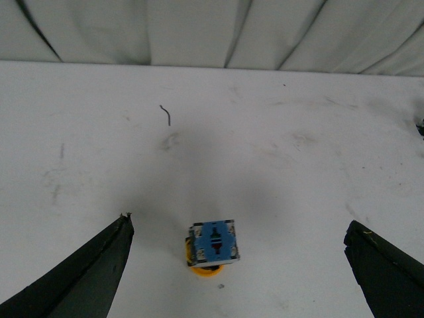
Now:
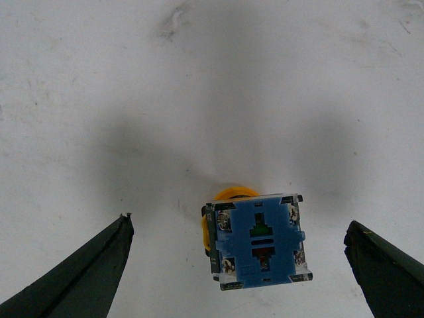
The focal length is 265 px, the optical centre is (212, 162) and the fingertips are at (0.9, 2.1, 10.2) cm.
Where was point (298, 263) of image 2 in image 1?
[233, 251]
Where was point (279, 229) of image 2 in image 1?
[224, 234]
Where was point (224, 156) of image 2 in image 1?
[197, 217]
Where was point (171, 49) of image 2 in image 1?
[167, 156]
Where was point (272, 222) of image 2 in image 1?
[220, 231]
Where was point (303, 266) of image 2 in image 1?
[236, 252]
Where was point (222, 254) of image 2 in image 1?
[197, 246]
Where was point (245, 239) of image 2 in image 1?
[208, 239]
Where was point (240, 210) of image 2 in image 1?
[205, 226]
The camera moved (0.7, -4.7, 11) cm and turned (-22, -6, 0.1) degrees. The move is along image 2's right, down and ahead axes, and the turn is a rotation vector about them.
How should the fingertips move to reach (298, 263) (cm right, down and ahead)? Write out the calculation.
Same point in image 1: (233, 251)
Lens distortion: small
Corrected for the turn = (233, 251) rotated by (22, 6, -0.1) degrees = (260, 146)
Shift in y = 146 - 263 = -117 px
Pixels from centre = 146 - 162 = -16 px
Depth = (focal length · move down - pixels from centre · move ahead) / shift = (265 · (-4.7) - (-16) · 11) / (-117) = (-1245.5 - (-176)) / (-117) = -1069.5 / (-117) = 9.1 cm
Right of the camera = (x - centre x) · depth / focal length = (298 - 212) · 9.1 / 265 = 3.0 cm
Down from the camera = (y - centre y) · depth / focal length = (263 - 162) · 9.1 / 265 = 3.5 cm
Offset = (right, down, depth) - fingertips = (3.0, 3.5, 9.1) - (0.9, 2.1, 10.2) = (2.1, 1.4, -1.1) cm
Would closing now pinch that exact spot? maybe
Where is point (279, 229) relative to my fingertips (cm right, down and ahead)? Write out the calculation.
Same point in image 1: (224, 234)
Lens distortion: small
Corrected for the turn = (224, 234) rotated by (22, 6, -0.1) degrees = (252, 130)
Shift in y = 130 - 229 = -99 px
Pixels from centre = 130 - 162 = -32 px
Depth = (focal length · move down - pixels from centre · move ahead) / shift = (265 · (-4.7) - (-32) · 11) / (-99) = (-1245.5 - (-352)) / (-99) = -893.5 / (-99) = 9.0 cm
Right of the camera = (x - centre x) · depth / focal length = (279 - 212) · 9.0 / 265 = 2.3 cm
Down from the camera = (y - centre y) · depth / focal length = (229 - 162) · 9.0 / 265 = 2.3 cm
Offset = (right, down, depth) - fingertips = (2.3, 2.3, 9.0) - (0.9, 2.1, 10.2) = (1.4, 0.2, -1.2) cm
Would closing now pinch that exact spot? yes
